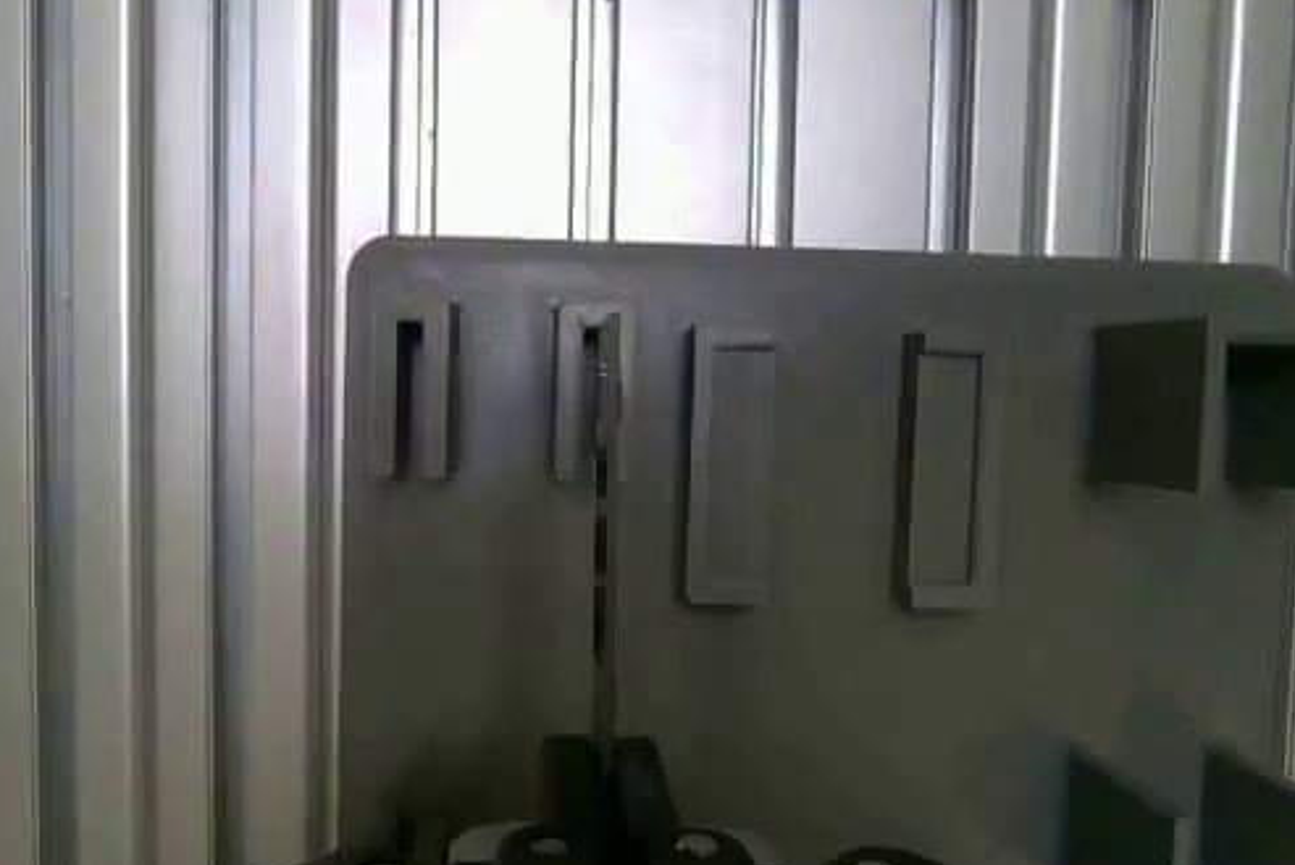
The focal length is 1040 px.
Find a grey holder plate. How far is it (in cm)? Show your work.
Position in the image: (886, 598)
Edges: (344, 555), (1289, 590)
Span in pixels = √((1289 - 344)² + (590 - 555)²) = 946 px
Actual span ≈ 21.0 cm
Distance = focal length · actual span / span in pixels = 1040 · 21.0 / 946 = 23.1 cm
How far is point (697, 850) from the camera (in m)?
0.111
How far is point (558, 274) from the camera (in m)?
0.222
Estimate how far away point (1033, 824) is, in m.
0.227
